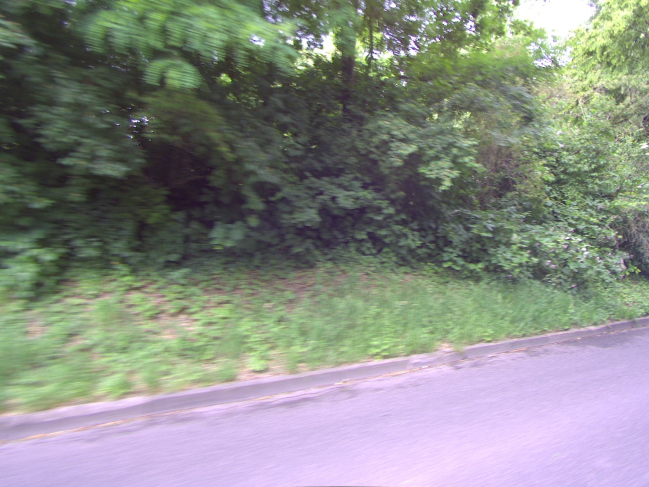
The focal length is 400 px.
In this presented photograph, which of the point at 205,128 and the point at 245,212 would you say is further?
the point at 245,212

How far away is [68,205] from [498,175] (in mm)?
10555

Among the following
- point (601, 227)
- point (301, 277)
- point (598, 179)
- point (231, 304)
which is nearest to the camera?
point (231, 304)

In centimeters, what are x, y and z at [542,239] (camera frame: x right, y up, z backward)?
(448, 8, -800)

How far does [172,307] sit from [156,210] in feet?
5.56

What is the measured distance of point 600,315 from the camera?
24.9ft

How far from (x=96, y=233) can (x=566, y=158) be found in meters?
11.5

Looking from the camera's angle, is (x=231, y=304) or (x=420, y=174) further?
(x=420, y=174)

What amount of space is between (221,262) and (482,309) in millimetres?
4356

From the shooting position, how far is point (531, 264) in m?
8.59

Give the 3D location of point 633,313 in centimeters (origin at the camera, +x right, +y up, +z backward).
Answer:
(664, -145, -827)

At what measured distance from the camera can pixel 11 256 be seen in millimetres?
4959

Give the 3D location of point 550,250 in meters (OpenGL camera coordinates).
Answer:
(5.37, -0.15, -9.23)

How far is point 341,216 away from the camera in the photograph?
7917mm

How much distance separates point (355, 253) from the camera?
25.0 ft

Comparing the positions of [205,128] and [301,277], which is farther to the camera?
[301,277]

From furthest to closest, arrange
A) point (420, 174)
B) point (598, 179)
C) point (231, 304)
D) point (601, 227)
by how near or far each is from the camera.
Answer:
point (598, 179) > point (601, 227) > point (420, 174) > point (231, 304)

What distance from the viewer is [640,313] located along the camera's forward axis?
8.48 meters

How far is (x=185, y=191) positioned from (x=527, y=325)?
6.32 meters

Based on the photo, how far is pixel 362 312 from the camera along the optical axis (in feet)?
19.1

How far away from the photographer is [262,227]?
7.10 metres

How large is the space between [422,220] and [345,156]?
6.95 ft

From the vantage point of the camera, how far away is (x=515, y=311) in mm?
6642
